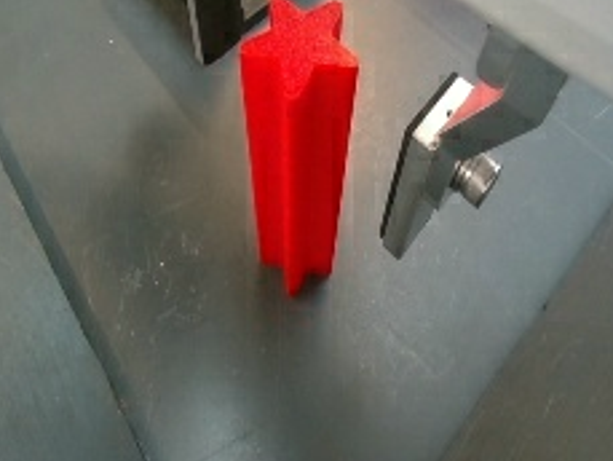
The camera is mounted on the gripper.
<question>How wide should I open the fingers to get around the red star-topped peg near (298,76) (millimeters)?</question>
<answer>33 mm.</answer>
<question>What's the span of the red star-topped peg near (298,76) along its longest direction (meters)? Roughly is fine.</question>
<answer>0.10 m.</answer>
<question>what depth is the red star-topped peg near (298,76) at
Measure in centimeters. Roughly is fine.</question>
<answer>12 cm.</answer>
